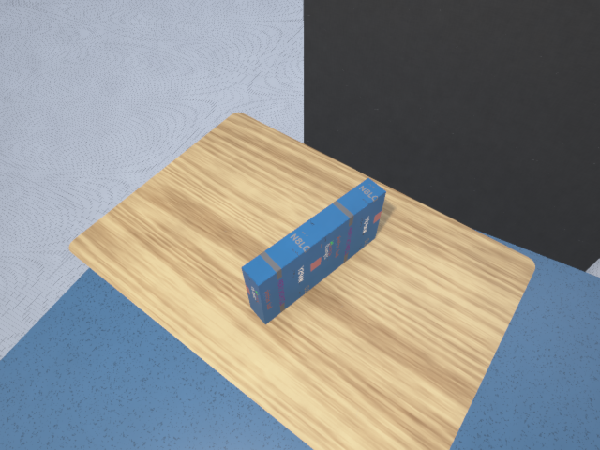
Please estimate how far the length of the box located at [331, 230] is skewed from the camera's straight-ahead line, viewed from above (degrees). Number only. 50
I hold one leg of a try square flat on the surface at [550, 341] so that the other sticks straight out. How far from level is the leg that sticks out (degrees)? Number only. 90
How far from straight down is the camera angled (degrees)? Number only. 36
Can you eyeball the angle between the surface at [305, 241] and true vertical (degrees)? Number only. 90
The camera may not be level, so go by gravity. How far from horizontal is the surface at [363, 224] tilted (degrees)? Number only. 90
